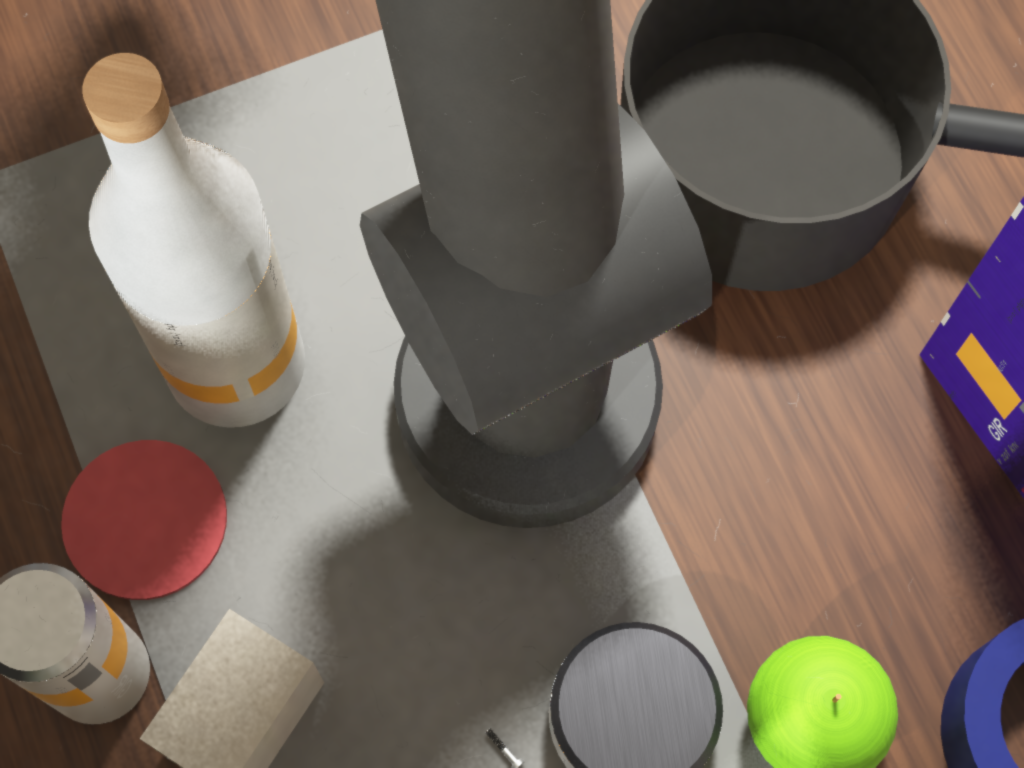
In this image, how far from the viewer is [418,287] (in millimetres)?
696

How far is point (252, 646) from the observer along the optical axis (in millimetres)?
831

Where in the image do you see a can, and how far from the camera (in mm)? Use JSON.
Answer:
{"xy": [635, 701], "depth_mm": 846}

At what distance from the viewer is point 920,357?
0.947 m

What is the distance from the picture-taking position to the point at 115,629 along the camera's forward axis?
2.638ft

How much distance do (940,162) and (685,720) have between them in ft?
1.185

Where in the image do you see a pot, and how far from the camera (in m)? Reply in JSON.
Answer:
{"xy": [797, 124], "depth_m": 0.989}

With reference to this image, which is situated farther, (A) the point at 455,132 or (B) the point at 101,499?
(B) the point at 101,499

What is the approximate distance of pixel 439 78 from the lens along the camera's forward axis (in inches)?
23.44

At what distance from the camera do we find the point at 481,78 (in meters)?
0.589

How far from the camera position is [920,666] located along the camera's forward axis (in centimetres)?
89.0

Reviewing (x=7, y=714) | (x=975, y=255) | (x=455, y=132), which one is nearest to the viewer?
(x=455, y=132)

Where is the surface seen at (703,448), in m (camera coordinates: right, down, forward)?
(0.103, 0.035, 0.928)

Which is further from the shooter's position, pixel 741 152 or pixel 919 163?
pixel 741 152

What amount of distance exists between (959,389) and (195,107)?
1.495ft

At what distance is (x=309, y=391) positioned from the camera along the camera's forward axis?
93.5 cm

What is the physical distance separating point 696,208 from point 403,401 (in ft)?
0.594

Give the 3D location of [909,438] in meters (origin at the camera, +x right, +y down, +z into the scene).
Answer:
(0.214, 0.029, 0.931)

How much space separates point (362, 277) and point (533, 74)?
0.381 meters
